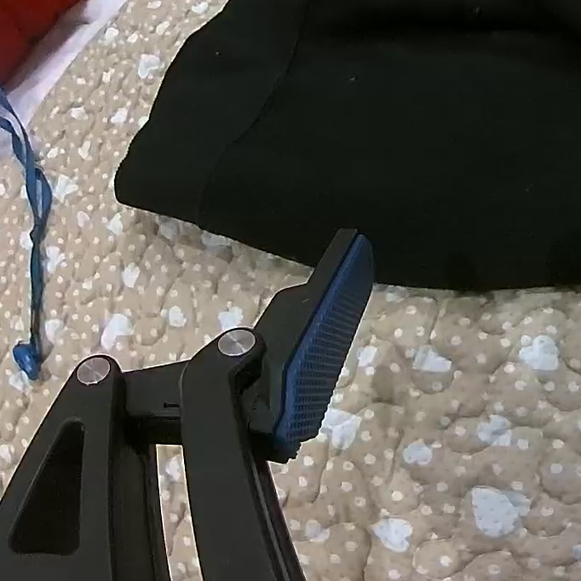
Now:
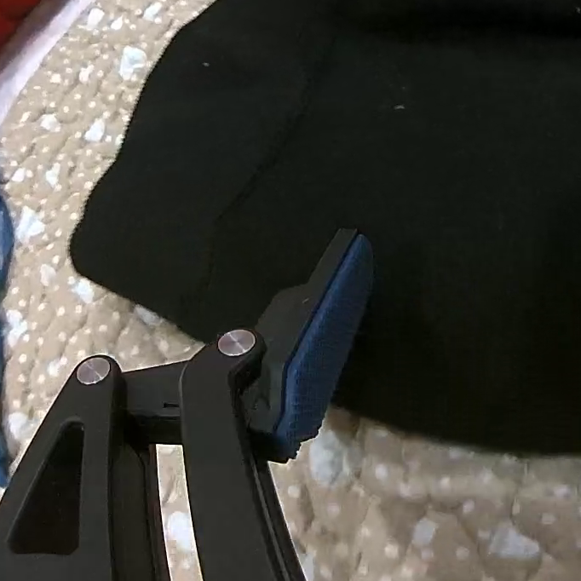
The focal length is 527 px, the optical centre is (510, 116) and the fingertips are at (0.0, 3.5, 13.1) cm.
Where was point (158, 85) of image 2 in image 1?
[174, 77]
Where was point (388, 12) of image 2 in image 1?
[342, 19]
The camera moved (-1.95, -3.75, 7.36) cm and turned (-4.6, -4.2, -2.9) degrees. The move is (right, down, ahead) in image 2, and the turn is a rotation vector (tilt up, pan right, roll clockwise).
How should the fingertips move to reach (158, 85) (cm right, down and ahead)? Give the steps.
In image 1: (174, 77)
Lens distortion: too large to triangulate
Depth ≈ 16.0 cm
Right of the camera ≈ -12.7 cm
Down from the camera ≈ -1.1 cm
From the fingertips = (right, down, depth) - fingertips = (-12.7, -1.1, 16.0) - (0.0, 3.5, 13.1) = (-12.7, -4.6, 2.9) cm
Is that point where the fingertips would close? no
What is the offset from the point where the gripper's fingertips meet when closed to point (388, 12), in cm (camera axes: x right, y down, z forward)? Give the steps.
In image 1: (342, 19)
Lens distortion: too large to triangulate
Depth ≈ 19.4 cm
Right of the camera ≈ -4.6 cm
Down from the camera ≈ -4.0 cm
From the fingertips = (right, down, depth) - fingertips = (-4.6, -4.0, 19.4) - (0.0, 3.5, 13.1) = (-4.6, -7.5, 6.3) cm
Is that point where the fingertips would close? no
